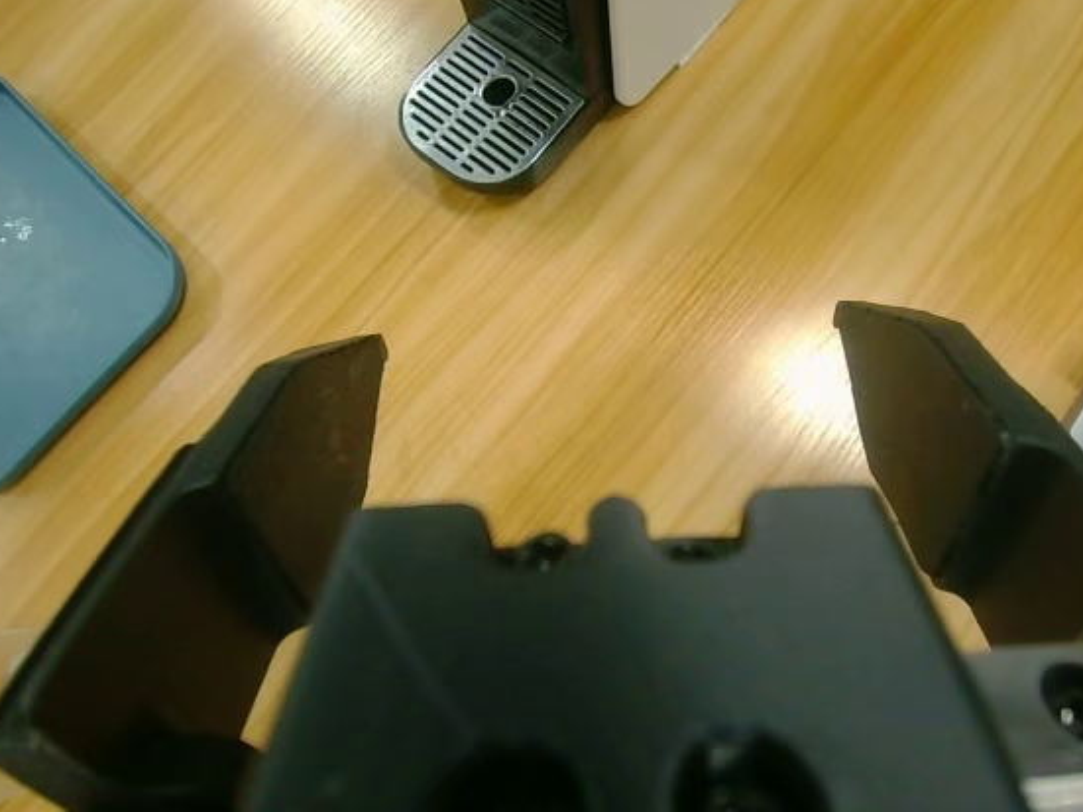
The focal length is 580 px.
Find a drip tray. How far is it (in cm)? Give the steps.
Pixel: (484, 113)
Endpoints: (446, 170), (521, 59)
Size in pixels = sqrt((521 - 446)^2 + (170 - 59)^2) = 134 px
Actual size: about 7.4 cm
Distance = focal length * actual size / size in pixels = 580 * 7.4 / 134 = 32.0 cm
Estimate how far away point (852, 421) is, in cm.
28.5
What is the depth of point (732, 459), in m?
0.28
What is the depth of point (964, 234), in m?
0.30
